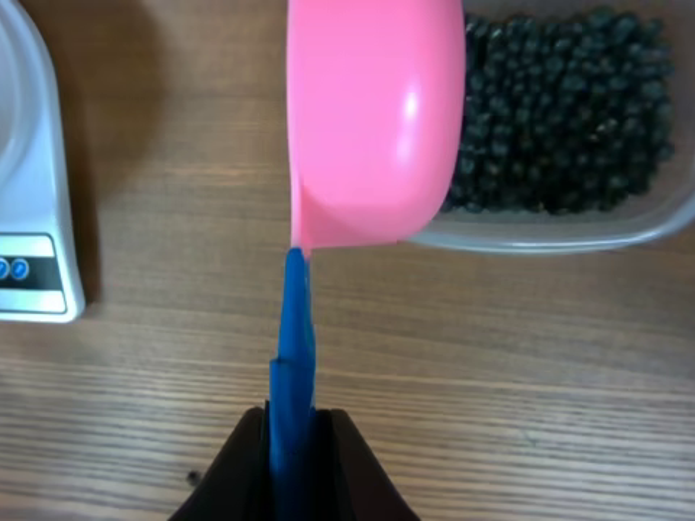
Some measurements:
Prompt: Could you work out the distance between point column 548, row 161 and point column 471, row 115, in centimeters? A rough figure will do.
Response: 4 centimeters

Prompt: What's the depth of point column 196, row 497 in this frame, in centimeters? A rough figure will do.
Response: 6 centimeters

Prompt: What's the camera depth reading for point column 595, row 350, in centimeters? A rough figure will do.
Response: 30 centimeters

